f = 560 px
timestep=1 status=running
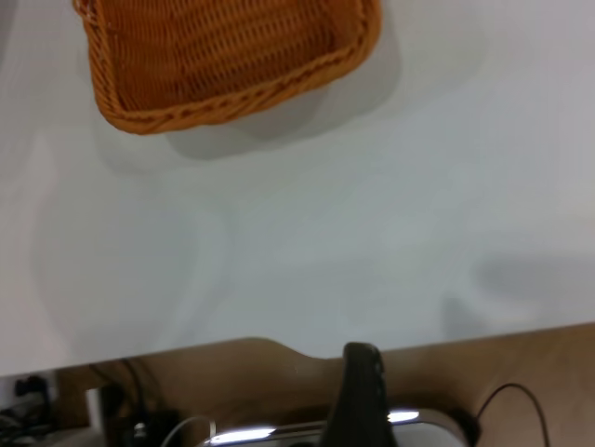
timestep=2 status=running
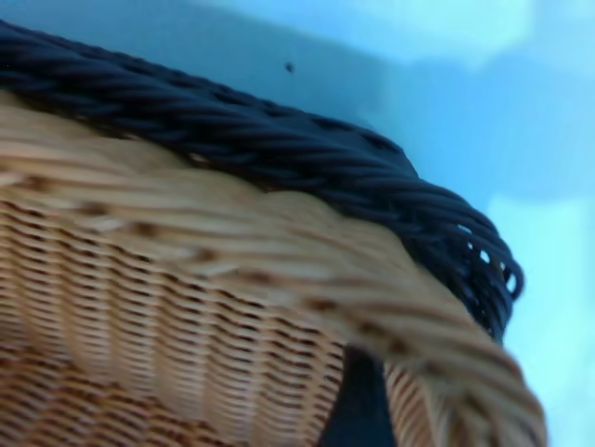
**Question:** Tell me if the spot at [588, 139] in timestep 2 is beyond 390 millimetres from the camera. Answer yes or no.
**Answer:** no

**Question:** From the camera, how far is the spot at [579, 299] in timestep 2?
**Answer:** The range from the camera to the spot at [579, 299] in timestep 2 is 274 millimetres.

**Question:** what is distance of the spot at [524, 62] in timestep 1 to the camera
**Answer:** The range from the camera to the spot at [524, 62] in timestep 1 is 406 millimetres.

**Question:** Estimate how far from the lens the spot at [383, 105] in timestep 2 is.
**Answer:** Measured from the camera, the spot at [383, 105] in timestep 2 is 251 millimetres away.

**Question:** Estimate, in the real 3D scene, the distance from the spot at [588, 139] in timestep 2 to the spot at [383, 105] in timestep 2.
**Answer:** The distance of the spot at [588, 139] in timestep 2 from the spot at [383, 105] in timestep 2 is about 87 millimetres.

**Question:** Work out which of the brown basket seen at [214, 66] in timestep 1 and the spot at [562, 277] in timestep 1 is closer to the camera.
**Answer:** Between the brown basket seen at [214, 66] in timestep 1 and the spot at [562, 277] in timestep 1, the lens is nearest to the spot at [562, 277] in timestep 1.

